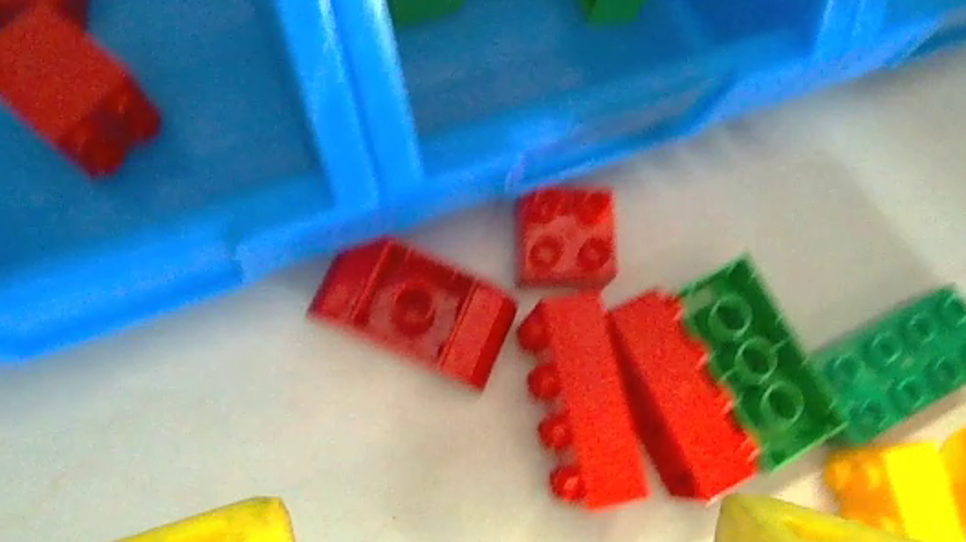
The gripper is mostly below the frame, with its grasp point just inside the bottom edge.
Operator: How much should the hand move in the plane perpendicular to the gripper's axis to point right at the red lego at [41, 61]? (in millimetres) Answer in JSON. Positive means right and up.
Robot: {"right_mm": -139, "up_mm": 34}
Operator: What's the horizontal offset of the green lego at [921, 350] from the tool tip in this view? (in millimetres) Answer in JSON. Use signs: + is right.
Robot: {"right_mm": 142}
Operator: Forward distance along the gripper's pointing direction, fingertips to the red studded plastic brick at [424, 308]? (in millimetres) Answer in JSON.
Robot: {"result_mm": 129}
Operator: Is the red studded plastic brick at [424, 308] leftward or rightward of the gripper? Answer in JSON.
Robot: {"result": "left"}
Operator: How far forward, along the gripper's axis, is the red lego at [41, 61] from the tips of the jaws? (in millimetres) Answer in JSON.
Robot: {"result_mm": 152}
